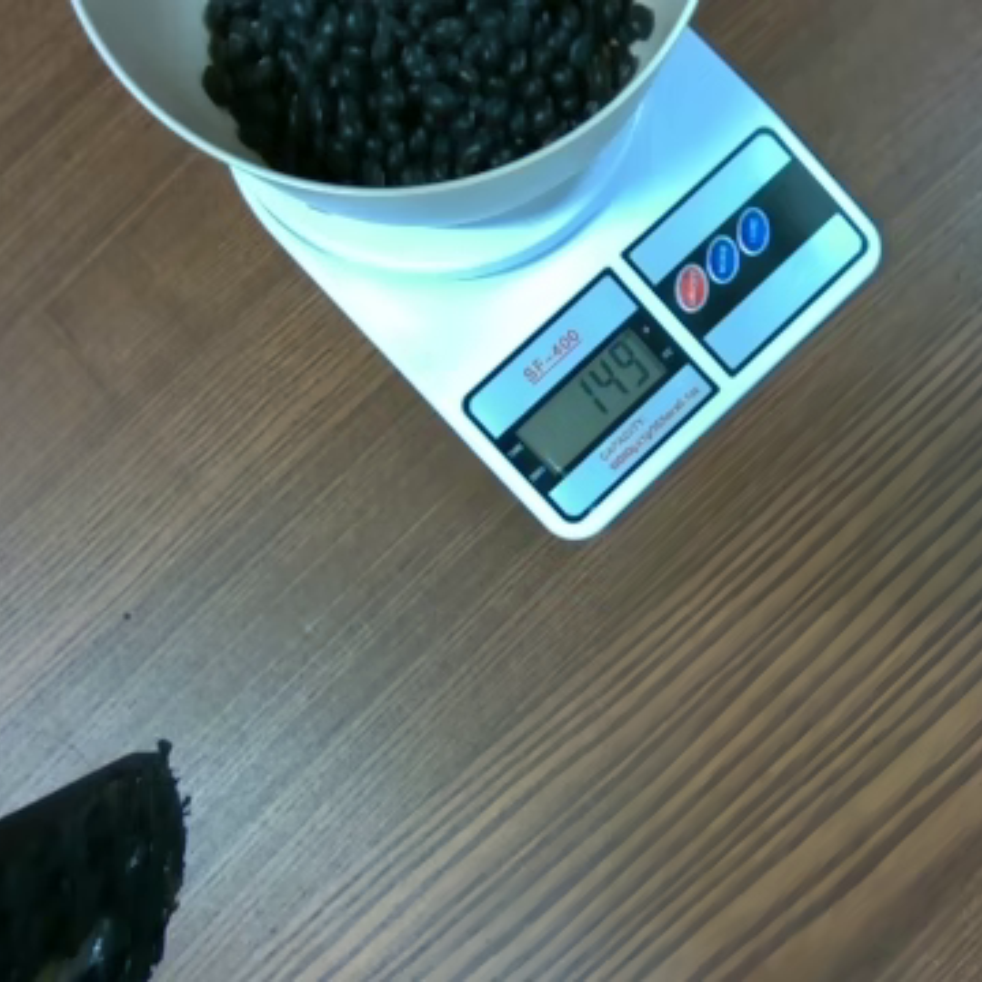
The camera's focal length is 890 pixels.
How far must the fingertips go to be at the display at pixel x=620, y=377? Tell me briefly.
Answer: The gap is 21.2 cm.
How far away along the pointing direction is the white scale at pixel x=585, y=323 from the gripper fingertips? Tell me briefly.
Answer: About 21.7 cm.
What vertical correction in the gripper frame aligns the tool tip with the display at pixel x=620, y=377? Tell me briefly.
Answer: It's 2.3 cm down.
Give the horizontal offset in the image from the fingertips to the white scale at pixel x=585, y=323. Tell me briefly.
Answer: 1.0 cm left, roughly.
